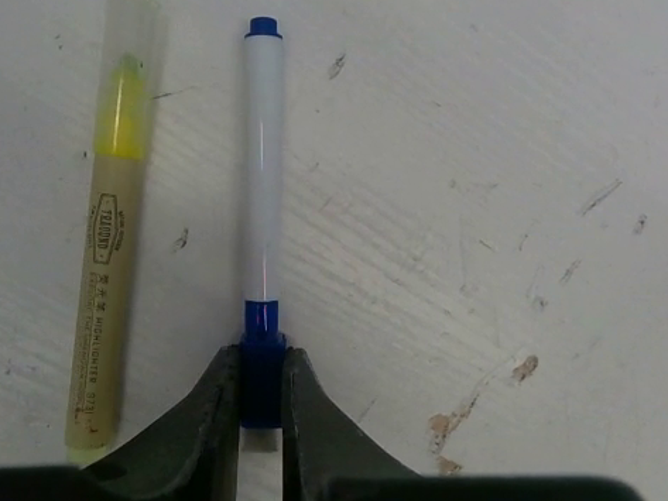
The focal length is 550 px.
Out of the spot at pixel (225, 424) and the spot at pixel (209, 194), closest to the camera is the spot at pixel (225, 424).
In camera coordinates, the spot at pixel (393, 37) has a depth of 149 millimetres.
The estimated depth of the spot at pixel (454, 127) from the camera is 154 millimetres.
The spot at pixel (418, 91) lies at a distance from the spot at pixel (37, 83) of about 99 millimetres.
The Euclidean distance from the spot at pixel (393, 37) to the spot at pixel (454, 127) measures 29 millimetres.
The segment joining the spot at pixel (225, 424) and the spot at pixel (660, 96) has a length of 151 millimetres.
